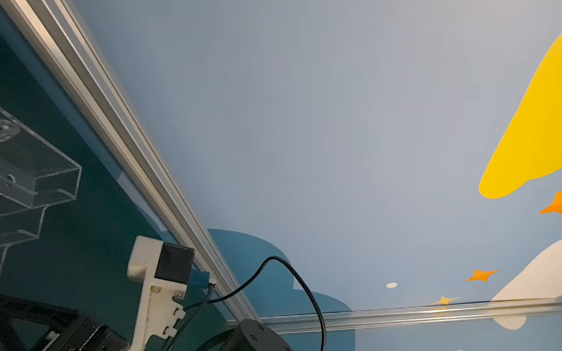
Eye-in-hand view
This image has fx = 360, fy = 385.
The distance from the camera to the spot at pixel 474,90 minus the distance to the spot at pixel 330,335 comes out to -497 millimetres.
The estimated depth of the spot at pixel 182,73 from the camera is 388 millimetres.
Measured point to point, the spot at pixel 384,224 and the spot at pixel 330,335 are 435 millimetres apart.
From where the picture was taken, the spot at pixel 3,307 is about 244 millimetres away.
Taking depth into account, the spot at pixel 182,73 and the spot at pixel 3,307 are 234 millimetres apart.
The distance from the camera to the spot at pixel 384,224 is 570 millimetres.
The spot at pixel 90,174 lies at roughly 453 millimetres from the camera.
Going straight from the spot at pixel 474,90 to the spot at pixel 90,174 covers 431 millimetres.
